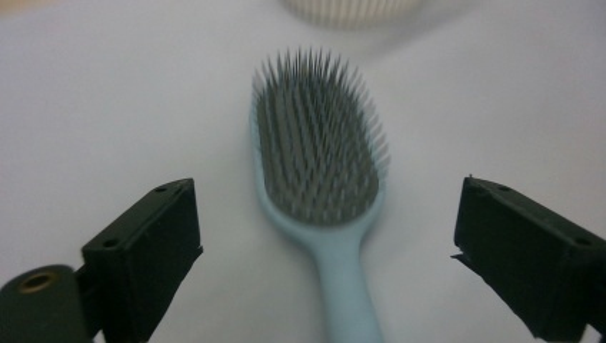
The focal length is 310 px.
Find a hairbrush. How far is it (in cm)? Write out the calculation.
Location: (319, 139)
Endpoints: (262, 203), (383, 192)
Apparent size = √((383 − 262)² + (203 − 192)²) = 121 px
Actual size ≈ 7.2 cm
Distance = focal length × actual size ÷ apparent size = 310 × 7.2 ÷ 121 = 18.4 cm
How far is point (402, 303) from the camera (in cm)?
16.0
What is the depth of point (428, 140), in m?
0.214
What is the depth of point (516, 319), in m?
0.156
